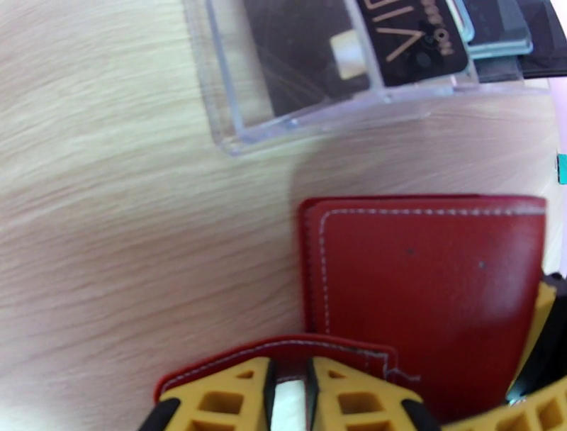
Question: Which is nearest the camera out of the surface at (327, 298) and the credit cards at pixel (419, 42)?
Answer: The credit cards at pixel (419, 42)

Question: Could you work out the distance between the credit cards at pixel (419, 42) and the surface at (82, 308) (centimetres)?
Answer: 10.6 cm

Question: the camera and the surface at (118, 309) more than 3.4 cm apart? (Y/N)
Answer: Y

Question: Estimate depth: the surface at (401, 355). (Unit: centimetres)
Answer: 7.6 cm

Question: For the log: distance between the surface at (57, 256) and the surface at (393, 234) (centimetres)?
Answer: 9.1 cm

